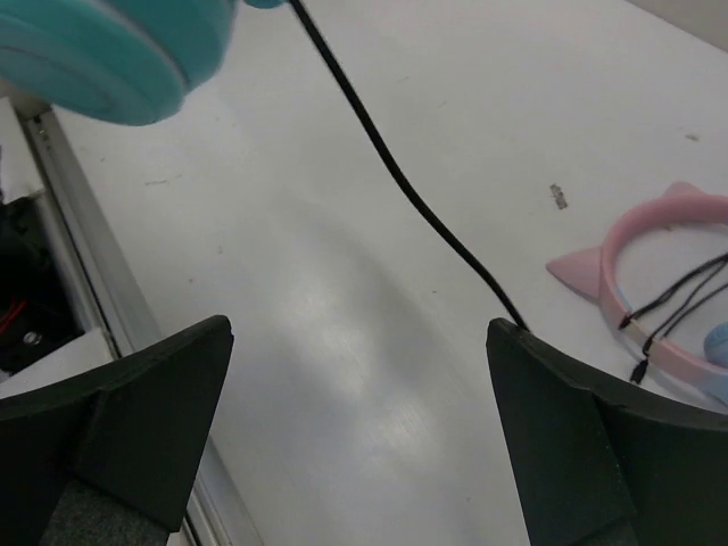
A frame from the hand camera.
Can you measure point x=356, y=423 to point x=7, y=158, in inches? Roughly 20 inches in a straight line.
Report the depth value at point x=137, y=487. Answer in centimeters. Depth: 9 centimeters.
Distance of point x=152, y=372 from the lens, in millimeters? 98 millimeters from the camera.
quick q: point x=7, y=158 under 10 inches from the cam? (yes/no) no
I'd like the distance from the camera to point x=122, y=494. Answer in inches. Close to 3 inches.
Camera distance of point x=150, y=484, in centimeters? About 10 centimeters.
